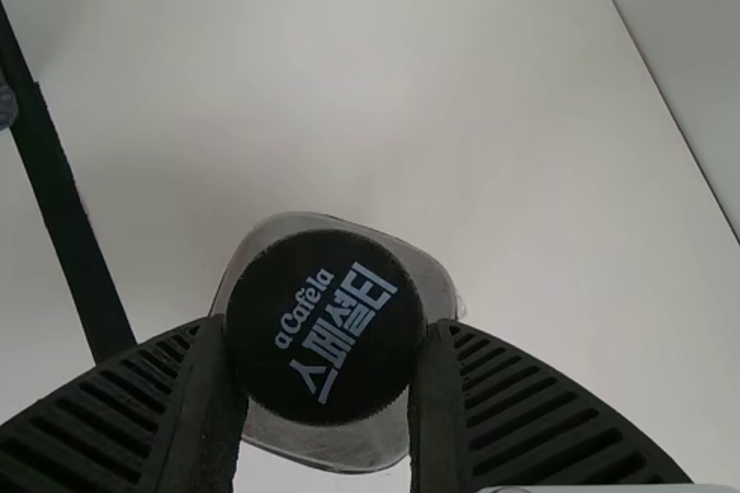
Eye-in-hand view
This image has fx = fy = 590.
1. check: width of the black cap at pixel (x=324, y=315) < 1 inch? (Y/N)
N
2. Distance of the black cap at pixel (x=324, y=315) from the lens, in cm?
10.9 centimeters
